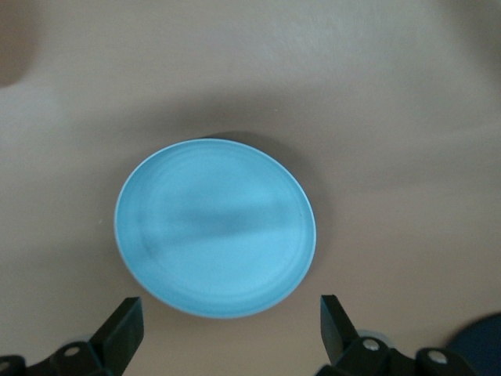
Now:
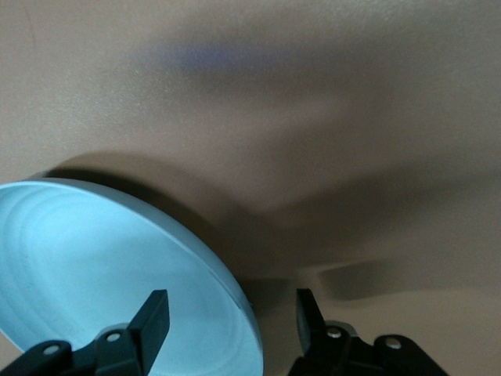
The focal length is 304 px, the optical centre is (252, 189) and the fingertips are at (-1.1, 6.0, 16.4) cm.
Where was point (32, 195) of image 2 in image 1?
[198, 148]
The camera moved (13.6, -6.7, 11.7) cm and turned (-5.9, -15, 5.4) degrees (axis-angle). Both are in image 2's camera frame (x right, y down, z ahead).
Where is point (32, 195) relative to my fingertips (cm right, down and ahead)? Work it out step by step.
Match in image 1: (198, 148)
Lens distortion: small
Without the rotation = (198, 148) rotated by (5.9, 15, -5.4) degrees = (273, 118)
Disparity in x = 273 - 32 = 241 px
Pixels from centre = 273 - 252 = 21 px
Depth = (focal length · move right - pixels from centre · move ahead) / disparity = (304 · 13.6 - 21 · 11.7) / 241 = (4134.4 - 245.7) / 241 = 3888.7 / 241 = 16.1 cm
Right of the camera = (x - centre x) · depth / focal length = (32 - 252) · 16.1 / 304 = -11.7 cm
Down from the camera = (y - centre y) · depth / focal length = (195 - 189) · 16.1 / 304 = 0.3 cm
From the fingertips = (right, down, depth) - fingertips = (-11.7, 0.3, 16.1) - (-1.1, 6.0, 16.4) = (-10.6, -5.7, -0.3) cm
Would the fingertips close on that exact spot? no
